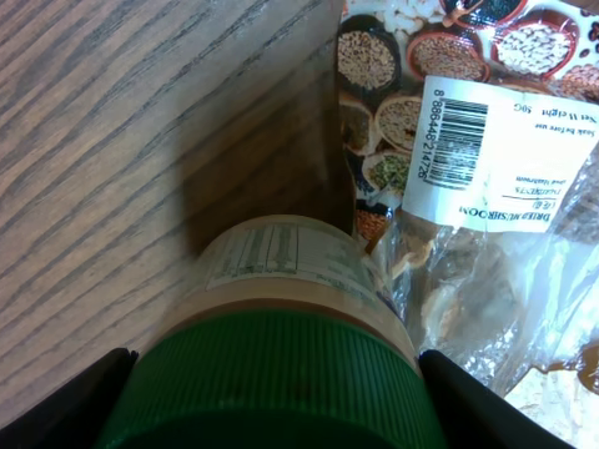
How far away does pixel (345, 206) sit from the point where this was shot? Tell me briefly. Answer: Around 15.0 centimetres.
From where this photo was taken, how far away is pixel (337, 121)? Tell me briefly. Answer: Around 13.9 centimetres.
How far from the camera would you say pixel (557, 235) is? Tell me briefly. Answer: Pixel (557, 235) sits about 13.1 centimetres away.
